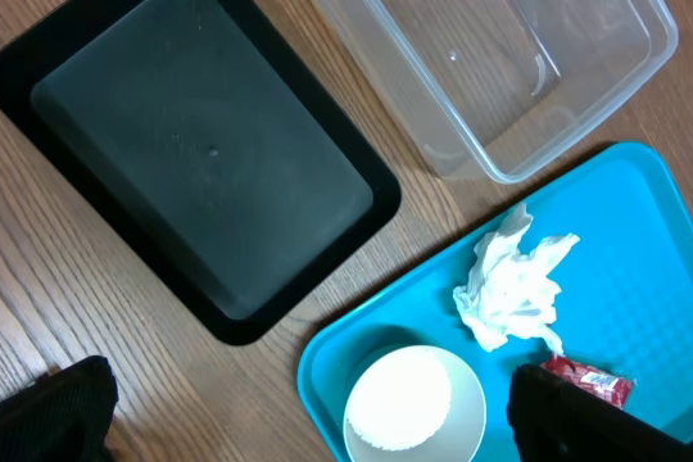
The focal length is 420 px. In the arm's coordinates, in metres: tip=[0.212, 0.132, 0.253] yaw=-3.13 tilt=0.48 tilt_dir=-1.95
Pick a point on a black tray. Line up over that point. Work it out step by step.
Black tray: pixel (185, 121)
Spot straight below the gripper: (253, 266)
Gap right in the picture ≈ -0.057 m
Gap up in the picture ≈ 0.120 m
Picture right, in the arm's axes = (cos(yaw), sin(yaw)) = (cos(-3.13), sin(-3.13)) = (-1.000, -0.012)
Picture up, in the arm's axes = (-sin(yaw), cos(yaw)) = (0.012, -1.000)
Move = gap right × picture right + gap up × picture up = -0.057 × (-1.000, -0.012) + 0.120 × (0.012, -1.000) = (0.058, -0.119) m
Target = tip + move = (0.212, 0.132) + (0.058, -0.119) = (0.270, 0.013) m
Distance to move = √(0.058² + (-0.119)²) = 0.132 m
Lined up before moving (within 0.02 m)? 0.132 ≥ 0.02, so no
